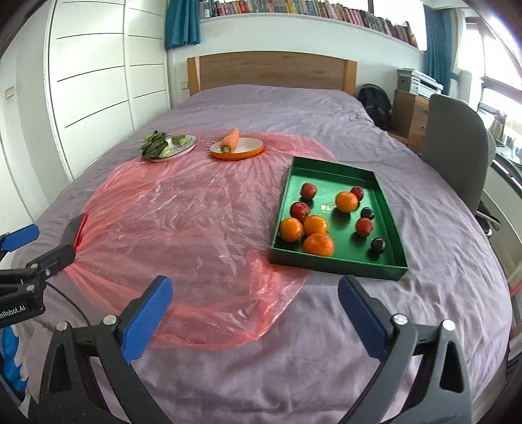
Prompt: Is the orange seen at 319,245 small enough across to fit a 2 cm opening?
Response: no

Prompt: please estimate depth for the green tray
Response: ~24.7 cm

